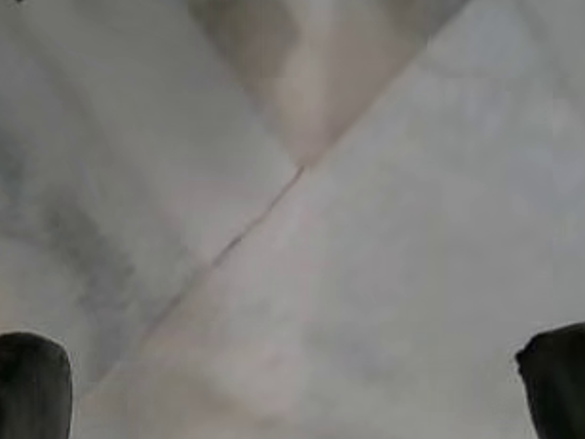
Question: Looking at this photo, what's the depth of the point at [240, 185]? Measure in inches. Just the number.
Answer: 25.7

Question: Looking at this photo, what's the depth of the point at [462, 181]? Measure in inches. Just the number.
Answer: 26.8

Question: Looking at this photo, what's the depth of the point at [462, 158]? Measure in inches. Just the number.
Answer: 26.9

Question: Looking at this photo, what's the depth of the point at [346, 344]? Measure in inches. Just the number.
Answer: 25.9

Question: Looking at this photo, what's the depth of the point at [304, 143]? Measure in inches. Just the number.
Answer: 26.1

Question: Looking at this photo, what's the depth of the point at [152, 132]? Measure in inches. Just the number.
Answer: 25.5

